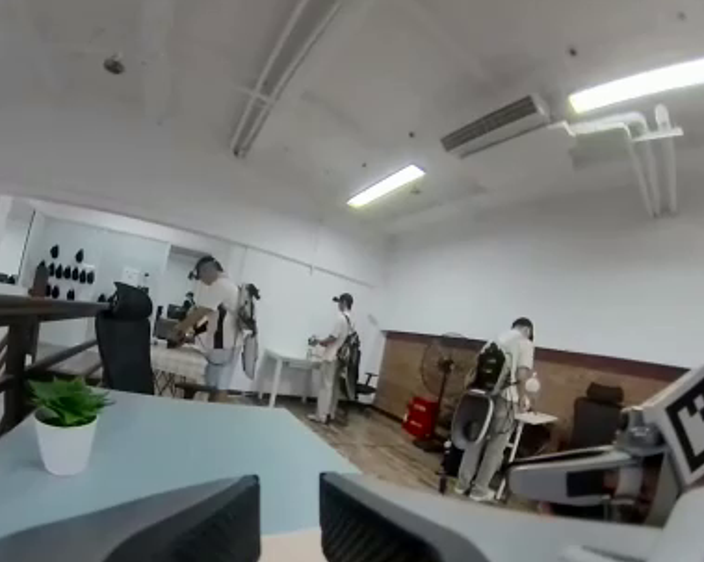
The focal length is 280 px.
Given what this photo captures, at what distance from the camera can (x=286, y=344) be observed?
3.862 metres

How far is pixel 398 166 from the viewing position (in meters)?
3.638

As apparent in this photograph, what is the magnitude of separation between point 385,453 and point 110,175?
4685mm

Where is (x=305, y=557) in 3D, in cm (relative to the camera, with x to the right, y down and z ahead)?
(-3.7, 29.9, 21.0)

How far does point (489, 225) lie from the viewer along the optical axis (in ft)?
11.912

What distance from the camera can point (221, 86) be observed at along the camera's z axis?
8.861ft

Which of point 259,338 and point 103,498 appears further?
point 259,338

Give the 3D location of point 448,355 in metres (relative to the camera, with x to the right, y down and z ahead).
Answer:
(1.266, 0.916, 3.518)

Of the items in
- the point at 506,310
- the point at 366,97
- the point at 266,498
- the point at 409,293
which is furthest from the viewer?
the point at 409,293

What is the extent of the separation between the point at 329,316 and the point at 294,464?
3789 mm

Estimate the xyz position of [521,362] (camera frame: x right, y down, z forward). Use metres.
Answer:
(1.345, 0.580, 2.038)

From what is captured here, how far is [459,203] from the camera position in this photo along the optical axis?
12.562 feet

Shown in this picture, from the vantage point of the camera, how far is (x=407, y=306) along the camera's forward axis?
14.456 ft

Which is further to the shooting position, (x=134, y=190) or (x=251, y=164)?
(x=251, y=164)

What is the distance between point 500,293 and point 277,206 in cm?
315.8

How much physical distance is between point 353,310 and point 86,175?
4.332 meters

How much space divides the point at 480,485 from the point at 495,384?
2.811 feet

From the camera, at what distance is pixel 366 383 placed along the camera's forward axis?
4484mm

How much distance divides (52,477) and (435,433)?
3795 millimetres

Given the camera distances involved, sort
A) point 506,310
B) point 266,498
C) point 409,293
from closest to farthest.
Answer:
point 266,498 < point 506,310 < point 409,293

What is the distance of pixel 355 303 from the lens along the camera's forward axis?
4644 millimetres

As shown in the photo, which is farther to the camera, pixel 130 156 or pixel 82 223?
pixel 82 223

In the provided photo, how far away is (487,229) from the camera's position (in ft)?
11.941
